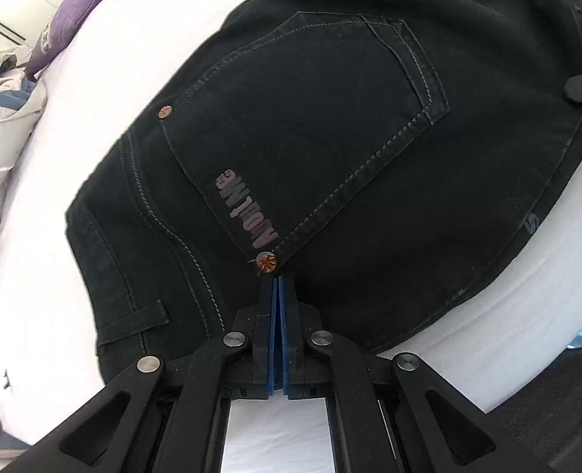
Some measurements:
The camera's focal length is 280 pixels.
Kindly provide the distance between the small copper rivet at (x=265, y=262) and pixel (x=412, y=253). Round it.

8 cm

Tell me if the black denim pants at (x=329, y=140) is beyond 7 cm from the camera.

yes

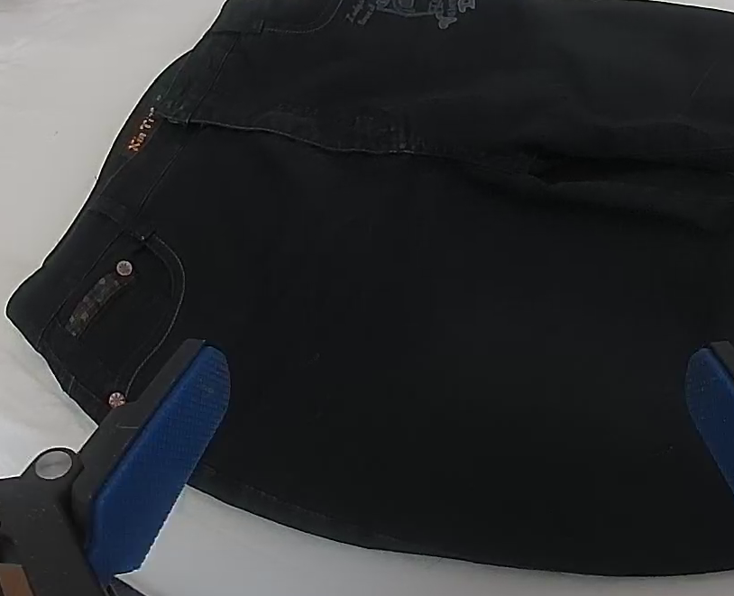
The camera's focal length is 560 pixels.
Kindly provide the distance between pixel (x=355, y=116) and pixel (x=385, y=226). Round it.

10 cm

Tell me if pixel (x=622, y=70) is beyond 10 cm from the camera.

yes

